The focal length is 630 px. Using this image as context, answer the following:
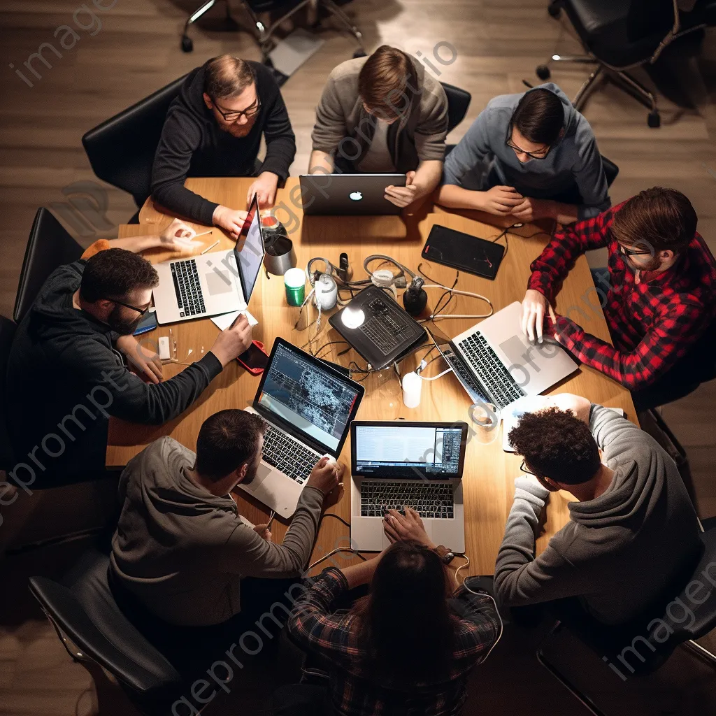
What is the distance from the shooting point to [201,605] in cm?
209

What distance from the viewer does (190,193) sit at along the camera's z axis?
2693 millimetres

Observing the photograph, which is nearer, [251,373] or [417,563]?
[417,563]

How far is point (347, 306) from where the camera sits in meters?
2.43

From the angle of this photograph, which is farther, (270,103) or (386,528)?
(270,103)

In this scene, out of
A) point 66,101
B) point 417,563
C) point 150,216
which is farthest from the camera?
point 66,101

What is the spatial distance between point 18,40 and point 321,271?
332cm

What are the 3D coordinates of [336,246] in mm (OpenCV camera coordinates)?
(-89, -468, 2652)

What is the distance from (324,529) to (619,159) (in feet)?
10.1

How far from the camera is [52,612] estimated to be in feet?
5.98

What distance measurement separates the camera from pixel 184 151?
2758mm

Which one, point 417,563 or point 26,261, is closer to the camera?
point 417,563

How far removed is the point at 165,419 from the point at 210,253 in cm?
75

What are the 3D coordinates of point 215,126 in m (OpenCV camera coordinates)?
(-0.64, -1.03, 2.82)

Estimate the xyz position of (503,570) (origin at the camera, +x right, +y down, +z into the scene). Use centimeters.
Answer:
(47, 68, 202)

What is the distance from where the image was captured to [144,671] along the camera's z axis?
74.2 inches

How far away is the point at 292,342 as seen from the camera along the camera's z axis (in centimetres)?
245

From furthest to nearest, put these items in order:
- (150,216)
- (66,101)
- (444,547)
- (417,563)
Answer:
(66,101) > (150,216) > (444,547) > (417,563)

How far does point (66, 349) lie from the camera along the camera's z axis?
226 centimetres

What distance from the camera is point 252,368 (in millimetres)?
2408

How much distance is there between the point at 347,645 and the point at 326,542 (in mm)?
403

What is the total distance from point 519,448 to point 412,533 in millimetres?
444

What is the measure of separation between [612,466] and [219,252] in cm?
171
